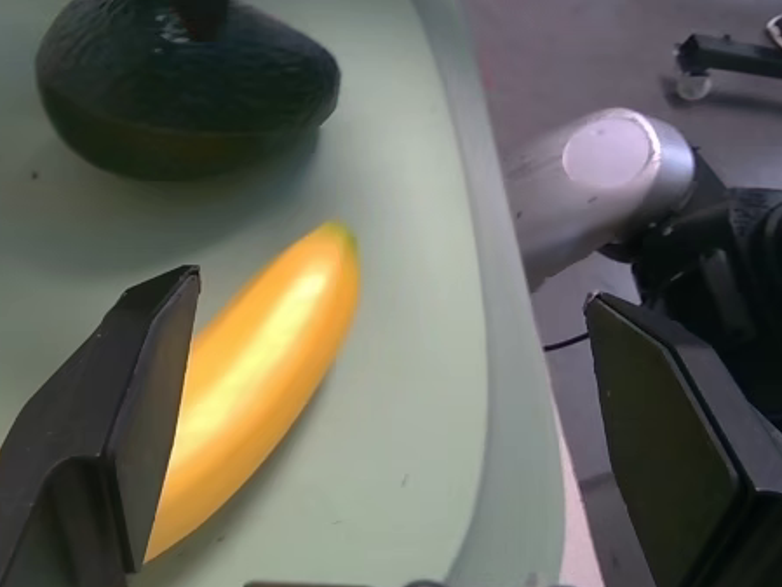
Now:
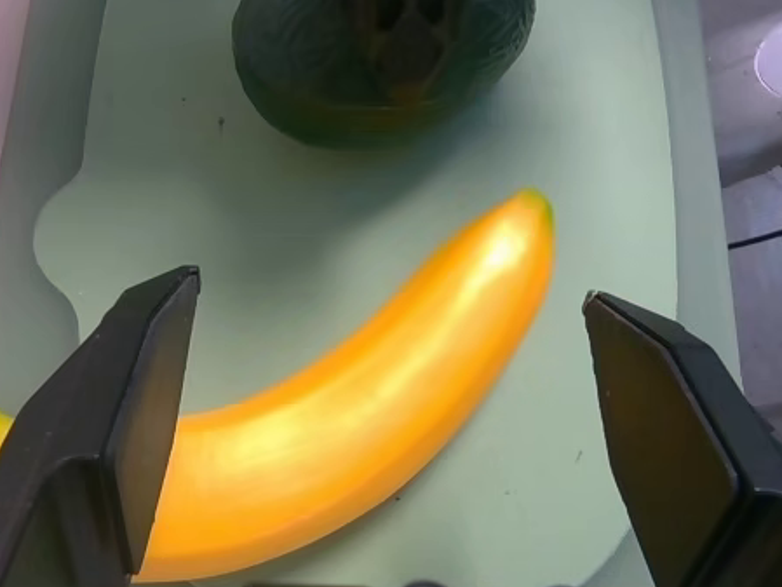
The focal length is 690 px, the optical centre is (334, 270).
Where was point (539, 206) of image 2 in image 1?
[343, 234]
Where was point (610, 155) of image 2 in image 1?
[414, 200]
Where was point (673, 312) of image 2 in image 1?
[484, 337]
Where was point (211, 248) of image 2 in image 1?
[17, 293]
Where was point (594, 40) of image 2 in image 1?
[394, 105]
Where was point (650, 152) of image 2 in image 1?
[450, 196]
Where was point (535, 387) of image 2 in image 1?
[357, 415]
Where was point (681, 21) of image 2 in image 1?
[468, 89]
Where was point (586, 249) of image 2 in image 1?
[398, 283]
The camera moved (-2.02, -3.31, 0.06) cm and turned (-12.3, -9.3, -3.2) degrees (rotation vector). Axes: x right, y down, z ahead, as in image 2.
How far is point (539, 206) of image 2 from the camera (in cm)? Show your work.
In image 1: (343, 234)
Lens distortion: small
Corrected for the turn = (343, 234) rotated by (12.3, 9.3, 3.2) degrees = (465, 83)
Shift in y = 83 - 206 = -123 px
Pixels from centre = 83 - 270 = -187 px
Depth = (focal length * move down - pixels from centre * move ahead) / shift = (690 * (-3.31) - (-187) * 0.06) / (-123) = (-2283.9 - (-11.22)) / (-123) = -2272.68 / (-123) = 18.5 cm
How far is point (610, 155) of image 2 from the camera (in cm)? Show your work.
In image 1: (414, 200)
Lens distortion: small
Corrected for the turn = (414, 200) rotated by (12.3, 9.3, 3.2) degrees = (546, 47)
Shift in y = 47 - 155 = -108 px
Pixels from centre = 47 - 270 = -223 px
Depth = (focal length * move down - pixels from centre * move ahead) / shift = (690 * (-3.31) - (-223) * 0.06) / (-108) = (-2283.9 - (-13.38)) / (-108) = -2270.52 / (-108) = 21.0 cm
